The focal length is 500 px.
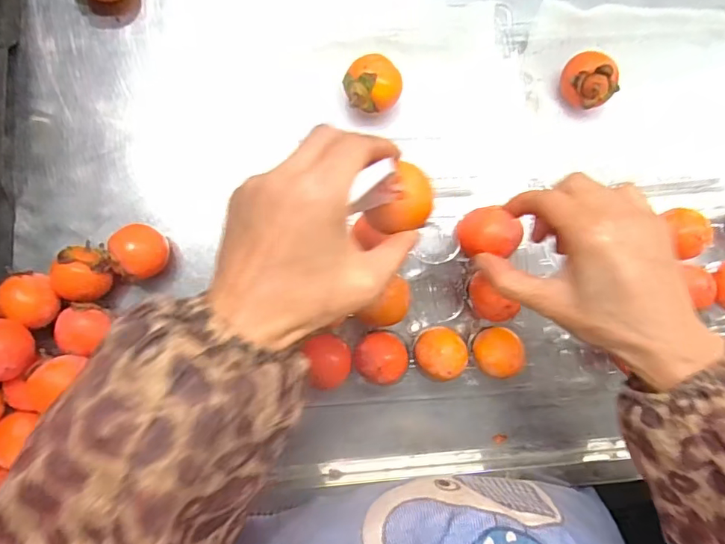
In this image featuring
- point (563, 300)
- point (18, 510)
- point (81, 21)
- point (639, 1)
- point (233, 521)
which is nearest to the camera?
point (18, 510)

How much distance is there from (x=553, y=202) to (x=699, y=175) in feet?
0.79

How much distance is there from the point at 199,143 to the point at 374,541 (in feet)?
1.07

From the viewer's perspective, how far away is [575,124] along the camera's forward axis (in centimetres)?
41.2

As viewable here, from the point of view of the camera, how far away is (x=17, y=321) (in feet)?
1.16

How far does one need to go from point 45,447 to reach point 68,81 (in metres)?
0.32

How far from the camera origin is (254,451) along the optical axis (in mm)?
225

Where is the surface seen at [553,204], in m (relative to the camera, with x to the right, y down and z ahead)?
(0.113, -0.040, 0.298)

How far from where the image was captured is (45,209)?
15.59 inches

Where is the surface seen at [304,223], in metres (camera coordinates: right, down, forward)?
(-0.027, -0.022, 0.232)

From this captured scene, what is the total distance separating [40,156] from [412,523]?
38.6cm

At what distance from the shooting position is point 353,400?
1.373ft

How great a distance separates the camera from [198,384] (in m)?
0.20

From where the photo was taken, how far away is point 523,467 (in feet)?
1.34

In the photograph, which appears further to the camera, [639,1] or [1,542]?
[639,1]

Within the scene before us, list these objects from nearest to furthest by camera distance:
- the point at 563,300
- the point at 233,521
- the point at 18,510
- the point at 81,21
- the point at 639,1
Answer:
the point at 18,510
the point at 233,521
the point at 563,300
the point at 81,21
the point at 639,1

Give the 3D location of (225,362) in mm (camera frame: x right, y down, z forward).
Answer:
(-58, 38, 214)

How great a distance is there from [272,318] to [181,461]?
7.2 cm

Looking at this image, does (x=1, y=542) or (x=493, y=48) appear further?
(x=493, y=48)

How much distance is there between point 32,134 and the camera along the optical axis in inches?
15.62

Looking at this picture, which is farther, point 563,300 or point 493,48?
point 493,48

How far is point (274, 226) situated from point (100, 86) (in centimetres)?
27.2

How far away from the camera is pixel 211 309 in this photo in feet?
0.78
